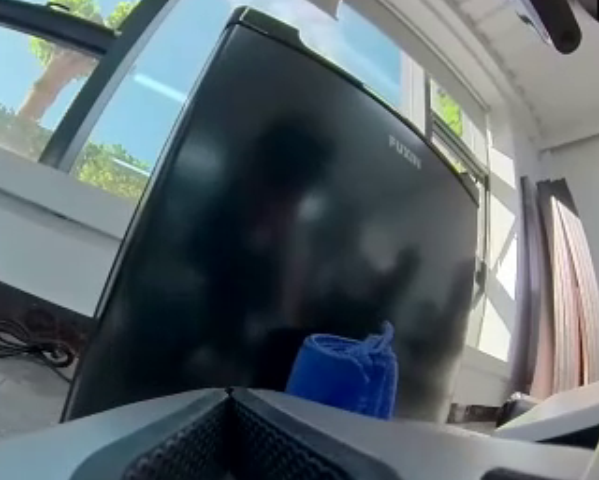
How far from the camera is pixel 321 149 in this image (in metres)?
0.237

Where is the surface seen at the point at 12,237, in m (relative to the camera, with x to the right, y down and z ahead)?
(-0.626, -0.013, 0.423)

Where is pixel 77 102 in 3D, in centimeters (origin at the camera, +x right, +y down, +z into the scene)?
(-72.9, -49.4, 72.3)

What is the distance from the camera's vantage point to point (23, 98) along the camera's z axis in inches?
26.89

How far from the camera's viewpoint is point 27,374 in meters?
0.295

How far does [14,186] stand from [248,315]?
0.659 metres

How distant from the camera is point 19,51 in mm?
667

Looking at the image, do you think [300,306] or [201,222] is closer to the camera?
[201,222]

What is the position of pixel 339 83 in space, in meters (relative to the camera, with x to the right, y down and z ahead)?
(0.044, -0.150, 0.262)

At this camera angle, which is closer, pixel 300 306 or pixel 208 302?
pixel 208 302

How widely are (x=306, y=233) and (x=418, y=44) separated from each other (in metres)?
2.487

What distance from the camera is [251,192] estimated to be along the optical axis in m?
0.199

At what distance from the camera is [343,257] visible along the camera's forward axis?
0.779 feet

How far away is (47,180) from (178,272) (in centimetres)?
59.0

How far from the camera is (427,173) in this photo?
32.0 cm

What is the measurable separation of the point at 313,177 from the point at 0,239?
2.250ft

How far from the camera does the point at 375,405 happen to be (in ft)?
0.566

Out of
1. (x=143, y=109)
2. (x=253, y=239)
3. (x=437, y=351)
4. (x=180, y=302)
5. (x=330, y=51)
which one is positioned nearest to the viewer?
(x=180, y=302)

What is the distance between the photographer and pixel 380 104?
0.946 feet

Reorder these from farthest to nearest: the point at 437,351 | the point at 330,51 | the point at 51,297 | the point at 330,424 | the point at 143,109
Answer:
the point at 330,51 → the point at 143,109 → the point at 51,297 → the point at 437,351 → the point at 330,424

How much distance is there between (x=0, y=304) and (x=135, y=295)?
601 mm

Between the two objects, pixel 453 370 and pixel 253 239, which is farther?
pixel 453 370

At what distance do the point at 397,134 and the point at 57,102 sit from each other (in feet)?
3.843
